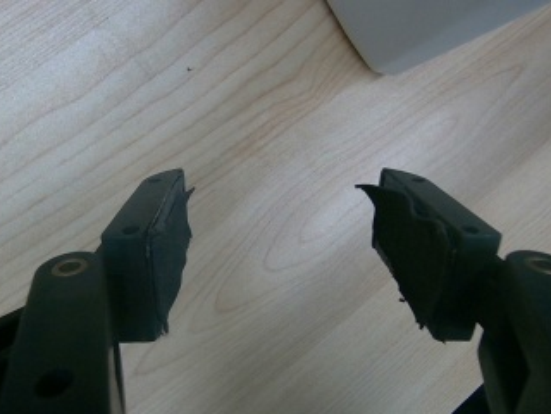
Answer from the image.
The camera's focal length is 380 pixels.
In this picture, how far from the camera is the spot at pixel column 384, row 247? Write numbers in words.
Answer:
Eleven centimetres.
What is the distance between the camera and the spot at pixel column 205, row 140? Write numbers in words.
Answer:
Seventeen centimetres.
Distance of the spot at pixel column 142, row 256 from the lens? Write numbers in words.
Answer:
Eight centimetres.
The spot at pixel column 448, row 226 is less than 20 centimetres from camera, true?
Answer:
Yes.
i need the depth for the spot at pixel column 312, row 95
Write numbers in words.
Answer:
Eighteen centimetres.
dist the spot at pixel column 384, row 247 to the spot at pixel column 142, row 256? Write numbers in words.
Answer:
Seven centimetres.
